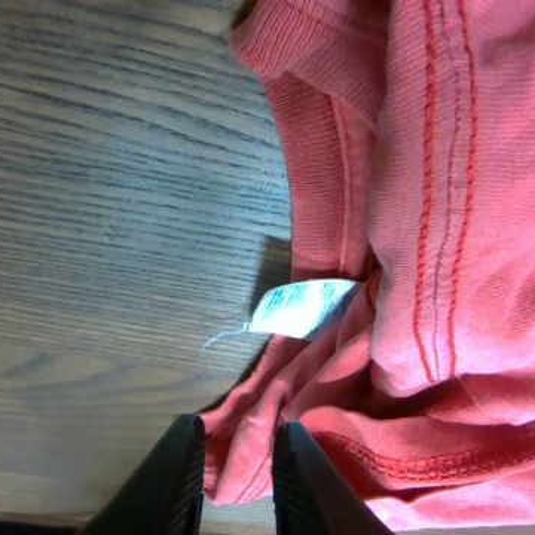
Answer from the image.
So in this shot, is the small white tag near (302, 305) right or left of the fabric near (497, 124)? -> left
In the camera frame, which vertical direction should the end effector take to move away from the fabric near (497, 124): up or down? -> down
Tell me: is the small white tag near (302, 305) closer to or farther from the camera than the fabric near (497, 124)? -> farther
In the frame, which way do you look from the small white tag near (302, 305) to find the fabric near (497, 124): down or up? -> up
